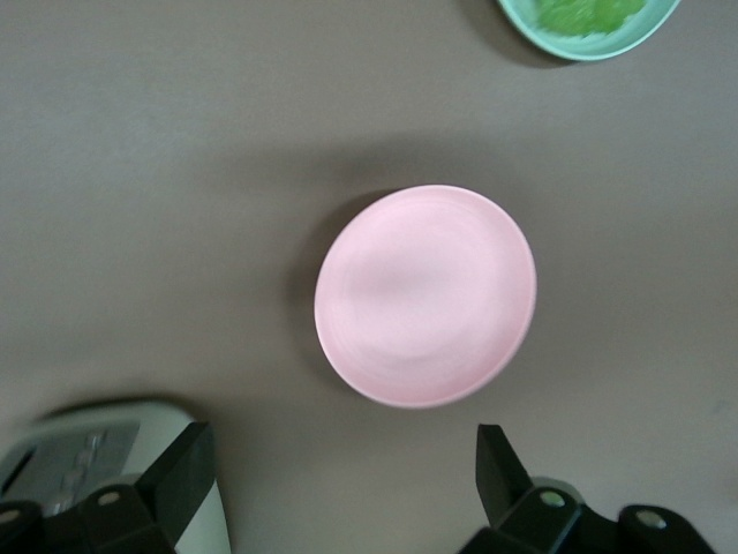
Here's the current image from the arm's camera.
(1) If this photo were printed as a transparency, would the toaster appear on the left or right when viewed face-up?
Solution: left
(2) Should the operator aim the camera further right or left to frame the toaster in the middle?
Solution: left
